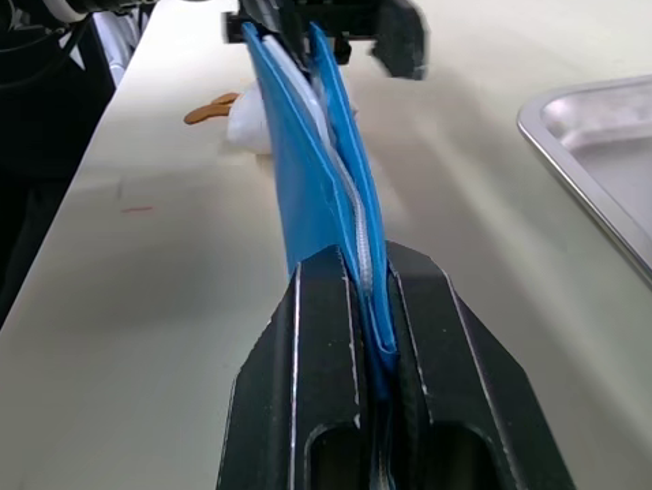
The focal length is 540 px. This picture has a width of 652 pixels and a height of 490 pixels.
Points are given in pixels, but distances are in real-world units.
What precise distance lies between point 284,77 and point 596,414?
0.129m

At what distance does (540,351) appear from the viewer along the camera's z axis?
17.5 centimetres

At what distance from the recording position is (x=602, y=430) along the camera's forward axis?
0.152 m

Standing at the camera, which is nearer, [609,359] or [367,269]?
[367,269]

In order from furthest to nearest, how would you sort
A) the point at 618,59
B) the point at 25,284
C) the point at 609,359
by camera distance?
the point at 618,59
the point at 25,284
the point at 609,359

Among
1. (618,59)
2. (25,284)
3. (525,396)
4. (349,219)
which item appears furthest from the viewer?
(618,59)

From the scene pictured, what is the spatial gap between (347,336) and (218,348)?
133 millimetres

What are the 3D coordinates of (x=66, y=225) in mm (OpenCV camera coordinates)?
(-133, -10, 267)

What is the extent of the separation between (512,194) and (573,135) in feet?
0.219

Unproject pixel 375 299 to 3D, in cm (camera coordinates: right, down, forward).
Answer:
(0.7, 0.7, 7.4)

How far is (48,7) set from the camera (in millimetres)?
289

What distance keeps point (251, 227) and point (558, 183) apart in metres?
0.147

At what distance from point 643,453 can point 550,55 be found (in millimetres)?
331

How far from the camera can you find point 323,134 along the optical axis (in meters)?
0.112

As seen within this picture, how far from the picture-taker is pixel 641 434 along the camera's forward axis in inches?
5.87

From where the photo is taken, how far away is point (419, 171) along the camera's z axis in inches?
10.60

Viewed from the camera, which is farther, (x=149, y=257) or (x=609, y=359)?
(x=149, y=257)

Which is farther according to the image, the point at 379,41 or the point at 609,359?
the point at 379,41

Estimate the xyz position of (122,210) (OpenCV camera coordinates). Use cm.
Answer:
(-10.6, -1.8, 27.3)

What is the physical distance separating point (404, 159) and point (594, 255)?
10.5 centimetres

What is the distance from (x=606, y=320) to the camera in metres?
0.183

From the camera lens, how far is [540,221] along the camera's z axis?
0.231m

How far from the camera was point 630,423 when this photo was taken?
15.2cm
